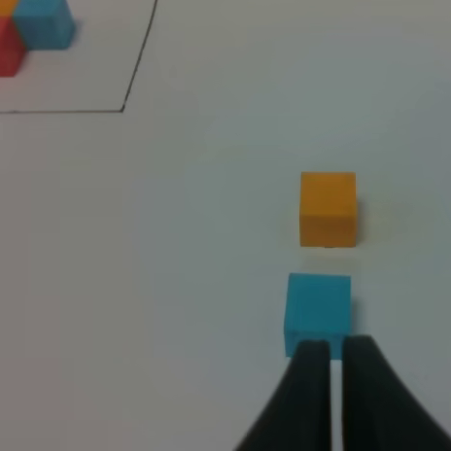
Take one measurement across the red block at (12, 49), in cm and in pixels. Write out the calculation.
Physical size ≈ 5.2 cm
Edges: (12, 19), (12, 76)
Apparent size = 76 - 19 = 57 px
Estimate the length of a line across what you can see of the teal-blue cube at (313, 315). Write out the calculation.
Physical size ≈ 4.1 cm
Edges: (284, 314), (350, 318)
Apparent size = √((350 - 284)² + (318 - 314)²) = 66 px
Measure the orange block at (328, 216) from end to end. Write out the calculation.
Physical size ≈ 5.5 cm
Edges: (328, 172), (328, 246)
Apparent size = 246 - 172 = 74 px
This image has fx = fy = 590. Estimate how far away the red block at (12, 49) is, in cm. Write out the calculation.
Depth = focal length · physical size / apparent size = 590 · 5.2 / 57 = 53.8 cm
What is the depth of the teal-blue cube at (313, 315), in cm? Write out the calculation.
Depth = focal length · physical size / apparent size = 590 · 4.1 / 66 = 36.7 cm
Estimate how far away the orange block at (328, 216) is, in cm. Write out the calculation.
Depth = focal length · physical size / apparent size = 590 · 5.5 / 74 = 43.9 cm
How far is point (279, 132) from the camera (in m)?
0.517
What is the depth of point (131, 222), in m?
0.456
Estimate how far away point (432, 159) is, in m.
0.498
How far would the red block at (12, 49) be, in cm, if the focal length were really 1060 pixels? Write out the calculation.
Depth = focal length · physical size / apparent size = 1060 · 5.2 / 57 = 96.7 cm
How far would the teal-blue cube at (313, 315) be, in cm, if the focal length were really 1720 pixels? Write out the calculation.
Depth = focal length · physical size / apparent size = 1720 · 4.1 / 66 = 106.8 cm
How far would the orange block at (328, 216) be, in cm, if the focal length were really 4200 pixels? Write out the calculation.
Depth = focal length · physical size / apparent size = 4200 · 5.5 / 74 = 312.2 cm
